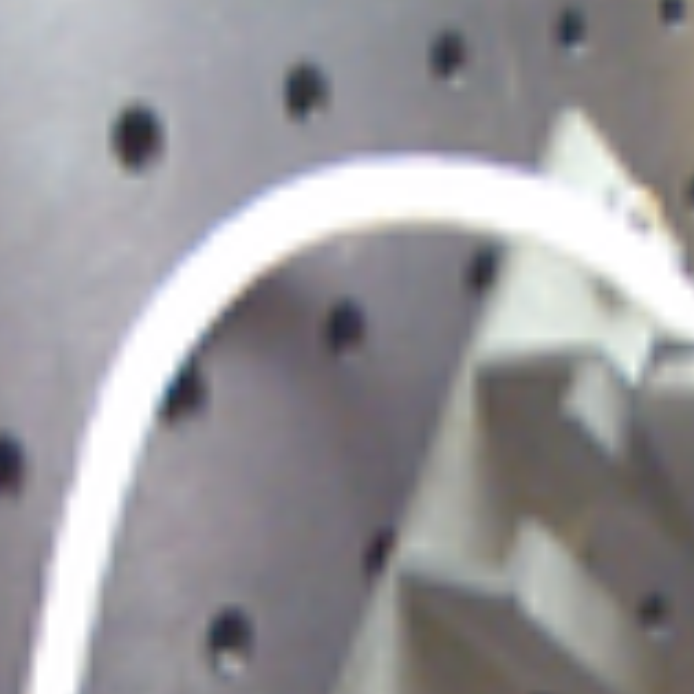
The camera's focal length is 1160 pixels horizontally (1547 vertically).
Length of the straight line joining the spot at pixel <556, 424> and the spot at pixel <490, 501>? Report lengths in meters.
Around 0.018 meters.
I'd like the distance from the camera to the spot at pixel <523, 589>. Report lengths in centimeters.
Around 13.7 centimeters.
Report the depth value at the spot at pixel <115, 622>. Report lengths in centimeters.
Around 14.0 centimeters.
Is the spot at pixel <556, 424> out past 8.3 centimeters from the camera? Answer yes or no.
Yes.
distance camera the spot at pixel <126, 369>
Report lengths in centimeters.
Around 12.9 centimeters.
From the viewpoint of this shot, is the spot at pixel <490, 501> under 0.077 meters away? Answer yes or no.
No.
